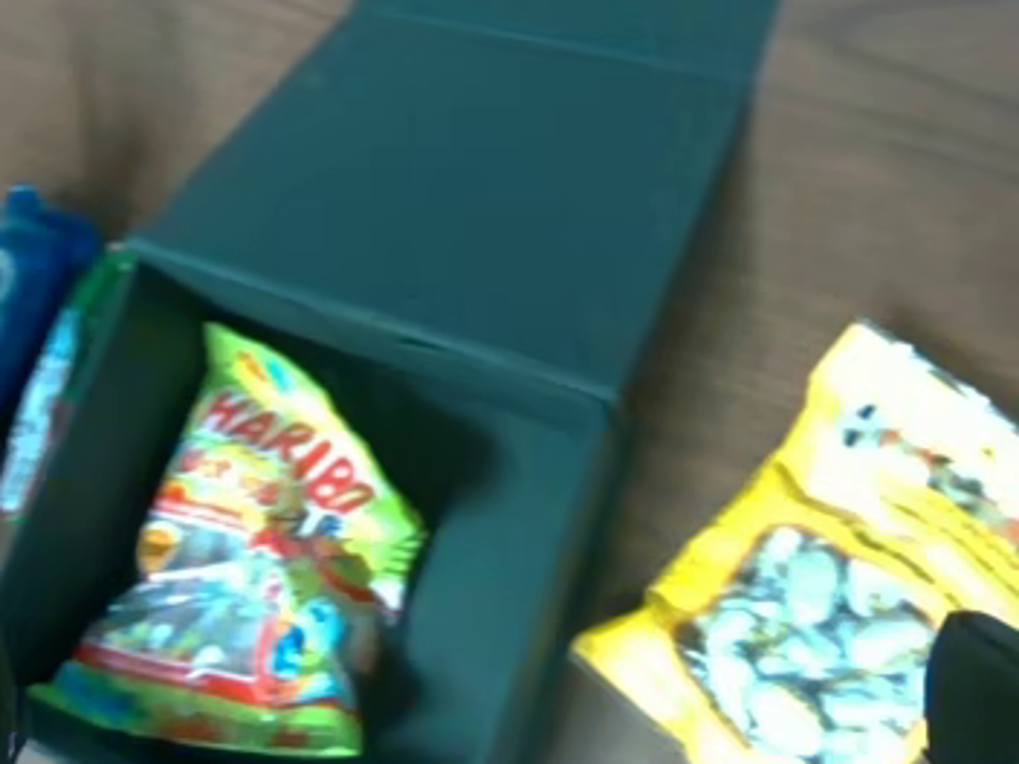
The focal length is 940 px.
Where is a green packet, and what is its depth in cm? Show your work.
Position in the image: (221, 664)
Opposite edges: (185, 743), (340, 419)
Size in the image = √((340 - 185)² + (743 - 419)²) = 359 px
Physical size ≈ 13.5 cm
Distance = focal length × physical size / size in the image = 940 × 13.5 / 359 = 35.3 cm
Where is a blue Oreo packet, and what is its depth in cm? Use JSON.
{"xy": [41, 244], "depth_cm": 44.2}
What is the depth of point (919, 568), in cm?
31.5
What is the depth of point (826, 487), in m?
0.34
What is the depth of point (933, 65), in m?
0.39
